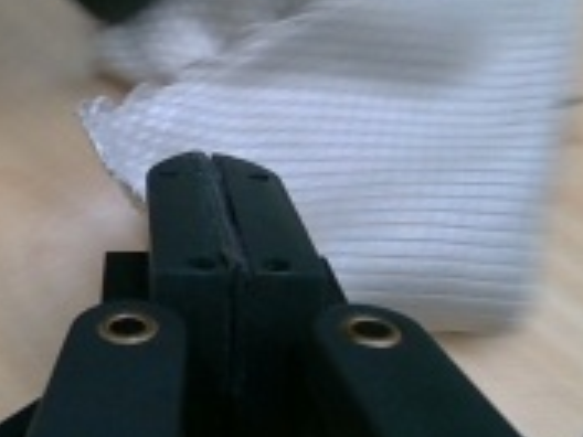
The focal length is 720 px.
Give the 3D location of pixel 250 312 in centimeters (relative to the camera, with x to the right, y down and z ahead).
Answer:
(-0.5, 1.0, 8.0)

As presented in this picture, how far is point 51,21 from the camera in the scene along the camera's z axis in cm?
17.3

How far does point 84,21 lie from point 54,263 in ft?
0.227

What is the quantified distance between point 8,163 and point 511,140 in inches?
4.43

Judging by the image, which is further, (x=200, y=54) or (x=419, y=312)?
(x=200, y=54)

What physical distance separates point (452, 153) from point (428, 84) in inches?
0.78

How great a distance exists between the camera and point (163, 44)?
0.163 m

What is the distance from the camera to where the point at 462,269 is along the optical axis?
14.3 cm

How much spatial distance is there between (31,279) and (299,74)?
0.243 ft

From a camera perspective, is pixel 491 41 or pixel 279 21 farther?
pixel 491 41

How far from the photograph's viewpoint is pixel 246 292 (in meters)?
0.079

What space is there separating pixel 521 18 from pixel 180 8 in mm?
86

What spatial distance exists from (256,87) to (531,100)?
0.067 m

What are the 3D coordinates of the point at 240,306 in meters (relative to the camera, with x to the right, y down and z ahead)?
(-0.006, 0.010, 0.079)

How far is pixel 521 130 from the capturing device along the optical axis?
0.581 ft

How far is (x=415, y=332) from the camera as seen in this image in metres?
0.076

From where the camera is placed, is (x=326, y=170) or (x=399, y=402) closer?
(x=399, y=402)

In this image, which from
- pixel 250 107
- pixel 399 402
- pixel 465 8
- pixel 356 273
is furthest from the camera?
pixel 465 8

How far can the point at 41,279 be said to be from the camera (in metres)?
0.137

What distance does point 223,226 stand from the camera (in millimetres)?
90

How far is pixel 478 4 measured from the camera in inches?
7.21

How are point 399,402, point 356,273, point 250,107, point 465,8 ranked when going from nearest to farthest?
point 399,402
point 356,273
point 250,107
point 465,8

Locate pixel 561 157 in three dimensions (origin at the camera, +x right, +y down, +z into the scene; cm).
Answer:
(6.4, -1.5, 19.2)
